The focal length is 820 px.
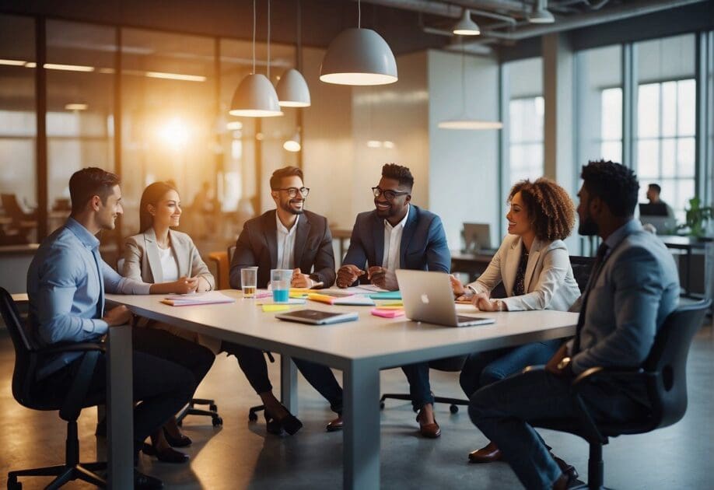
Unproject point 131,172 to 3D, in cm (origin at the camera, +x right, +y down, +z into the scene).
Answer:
(-239, -77, 871)

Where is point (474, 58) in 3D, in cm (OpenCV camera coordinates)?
(157, -250, 1099)

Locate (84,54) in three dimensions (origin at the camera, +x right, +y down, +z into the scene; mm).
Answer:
(-2787, -1944, 8383)

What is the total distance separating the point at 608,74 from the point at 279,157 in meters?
4.47

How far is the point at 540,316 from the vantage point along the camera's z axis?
3352mm

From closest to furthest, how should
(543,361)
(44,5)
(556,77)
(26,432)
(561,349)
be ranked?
(561,349) → (543,361) → (26,432) → (44,5) → (556,77)

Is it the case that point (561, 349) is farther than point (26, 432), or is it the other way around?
point (26, 432)

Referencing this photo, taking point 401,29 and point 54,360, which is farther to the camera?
point 401,29

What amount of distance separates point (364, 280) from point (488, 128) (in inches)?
240

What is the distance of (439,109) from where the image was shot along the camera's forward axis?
411 inches

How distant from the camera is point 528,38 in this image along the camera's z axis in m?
10.9

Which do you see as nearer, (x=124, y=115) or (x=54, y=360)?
(x=54, y=360)

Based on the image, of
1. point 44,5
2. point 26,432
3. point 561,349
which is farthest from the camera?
point 44,5

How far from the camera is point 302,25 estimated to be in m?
9.87

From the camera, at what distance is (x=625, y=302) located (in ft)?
8.48

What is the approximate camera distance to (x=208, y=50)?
926cm

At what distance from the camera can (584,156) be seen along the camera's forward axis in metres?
10.8

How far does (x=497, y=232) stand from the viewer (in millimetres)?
11555

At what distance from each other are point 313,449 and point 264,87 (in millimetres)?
2175

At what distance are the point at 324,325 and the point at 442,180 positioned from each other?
7.58m

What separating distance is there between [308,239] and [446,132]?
19.9 feet

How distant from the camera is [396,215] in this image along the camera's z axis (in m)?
4.60

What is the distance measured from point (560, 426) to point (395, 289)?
162cm
